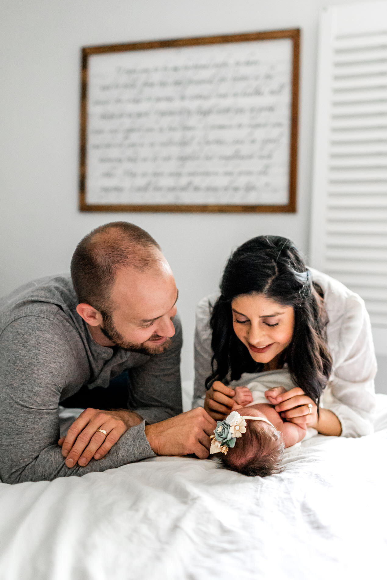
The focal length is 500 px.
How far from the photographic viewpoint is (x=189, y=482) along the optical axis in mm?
1010

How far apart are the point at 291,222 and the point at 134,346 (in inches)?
47.3

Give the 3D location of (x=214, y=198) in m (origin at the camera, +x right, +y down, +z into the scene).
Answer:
(0.10, -0.43, 2.35)

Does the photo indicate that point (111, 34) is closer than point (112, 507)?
No

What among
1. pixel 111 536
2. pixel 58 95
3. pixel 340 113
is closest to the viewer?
pixel 111 536

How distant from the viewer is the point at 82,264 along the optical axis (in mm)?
1283

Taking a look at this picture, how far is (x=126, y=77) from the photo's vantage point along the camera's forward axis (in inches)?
96.5

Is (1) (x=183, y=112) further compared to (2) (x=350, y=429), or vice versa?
(1) (x=183, y=112)

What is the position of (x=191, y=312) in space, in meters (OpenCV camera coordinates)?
(-0.01, 0.11, 2.44)

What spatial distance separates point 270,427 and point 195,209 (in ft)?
4.45

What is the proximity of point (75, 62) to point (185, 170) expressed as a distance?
83 cm

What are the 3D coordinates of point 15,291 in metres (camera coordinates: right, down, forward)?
(-0.57, 0.00, 1.59)

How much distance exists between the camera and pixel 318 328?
147cm

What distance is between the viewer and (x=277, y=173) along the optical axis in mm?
2263

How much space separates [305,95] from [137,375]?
1.47 meters

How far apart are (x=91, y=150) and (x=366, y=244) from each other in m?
1.41

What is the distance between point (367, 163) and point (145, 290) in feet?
4.34

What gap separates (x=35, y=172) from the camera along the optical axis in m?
2.65

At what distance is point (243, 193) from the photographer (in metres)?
2.31

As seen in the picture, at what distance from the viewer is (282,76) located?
2230 mm

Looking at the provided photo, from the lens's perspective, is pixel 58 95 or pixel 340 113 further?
pixel 58 95

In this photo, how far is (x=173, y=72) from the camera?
2381 millimetres

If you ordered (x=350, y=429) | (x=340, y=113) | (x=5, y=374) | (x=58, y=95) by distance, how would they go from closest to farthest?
(x=5, y=374), (x=350, y=429), (x=340, y=113), (x=58, y=95)
